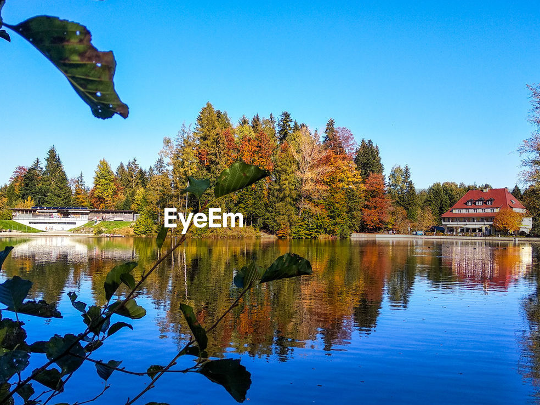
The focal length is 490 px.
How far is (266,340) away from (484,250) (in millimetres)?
32800

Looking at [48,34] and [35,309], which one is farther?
[35,309]

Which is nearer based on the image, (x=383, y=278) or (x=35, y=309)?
(x=35, y=309)

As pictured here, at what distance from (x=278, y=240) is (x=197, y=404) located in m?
39.4

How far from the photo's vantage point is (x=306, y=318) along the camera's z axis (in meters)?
10.6

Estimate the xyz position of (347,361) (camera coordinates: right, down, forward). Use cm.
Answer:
(118, 243, 749)

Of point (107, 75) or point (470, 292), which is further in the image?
point (470, 292)

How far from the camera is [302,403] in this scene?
5786mm

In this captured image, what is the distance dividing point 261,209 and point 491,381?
41861mm

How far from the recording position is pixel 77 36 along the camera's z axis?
1.77 feet

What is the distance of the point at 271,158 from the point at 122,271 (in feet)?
163

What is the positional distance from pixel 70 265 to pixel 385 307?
13.8 m

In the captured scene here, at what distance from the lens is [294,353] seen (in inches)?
312

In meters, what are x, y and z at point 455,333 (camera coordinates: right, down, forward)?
(3.49, 2.48, 9.40)

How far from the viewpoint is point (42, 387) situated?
5927 mm

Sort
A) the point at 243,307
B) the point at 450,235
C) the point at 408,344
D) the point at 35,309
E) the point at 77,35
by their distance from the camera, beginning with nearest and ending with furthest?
the point at 77,35
the point at 35,309
the point at 408,344
the point at 243,307
the point at 450,235

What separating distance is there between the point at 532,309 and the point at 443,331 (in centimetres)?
397

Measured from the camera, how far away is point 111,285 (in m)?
0.98

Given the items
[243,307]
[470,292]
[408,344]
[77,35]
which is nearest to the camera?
[77,35]

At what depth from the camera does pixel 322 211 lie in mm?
50213

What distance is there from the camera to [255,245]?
3706cm

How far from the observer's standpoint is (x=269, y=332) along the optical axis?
9.24 metres

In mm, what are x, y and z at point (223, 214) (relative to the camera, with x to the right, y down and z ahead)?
(-4597, 1144, 48437)
